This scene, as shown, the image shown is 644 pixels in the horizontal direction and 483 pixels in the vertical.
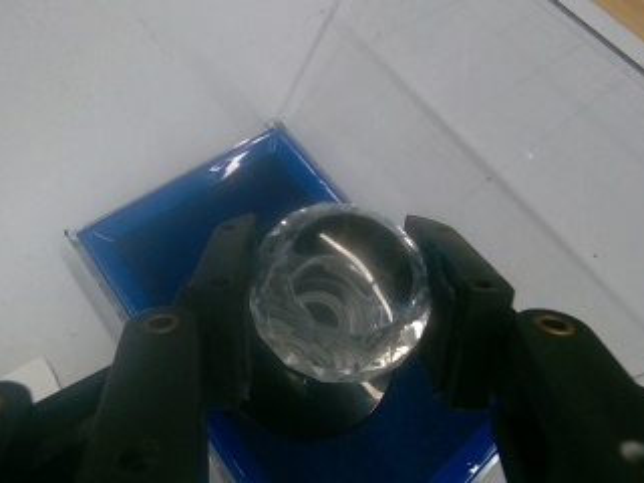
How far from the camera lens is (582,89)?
0.235 metres

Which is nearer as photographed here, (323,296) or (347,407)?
(323,296)

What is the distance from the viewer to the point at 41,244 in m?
0.149

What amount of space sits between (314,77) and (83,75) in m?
0.102

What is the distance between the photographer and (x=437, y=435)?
133 mm

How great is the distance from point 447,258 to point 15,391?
0.247 feet

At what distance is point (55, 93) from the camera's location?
0.175m

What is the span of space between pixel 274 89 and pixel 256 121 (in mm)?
21

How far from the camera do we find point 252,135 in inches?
7.26

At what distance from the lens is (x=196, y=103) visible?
0.610 ft

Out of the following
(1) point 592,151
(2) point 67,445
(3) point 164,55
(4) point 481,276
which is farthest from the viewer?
(1) point 592,151

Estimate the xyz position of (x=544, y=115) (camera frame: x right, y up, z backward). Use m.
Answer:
(0.109, 0.062, -0.222)

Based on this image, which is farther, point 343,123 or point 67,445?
point 343,123

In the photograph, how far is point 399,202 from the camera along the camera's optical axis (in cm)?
18.4

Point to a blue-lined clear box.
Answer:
(172, 242)

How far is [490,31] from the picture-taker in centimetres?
24.2

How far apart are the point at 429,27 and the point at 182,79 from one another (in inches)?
5.25

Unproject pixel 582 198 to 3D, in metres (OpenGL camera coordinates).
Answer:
(0.117, 0.019, -0.203)
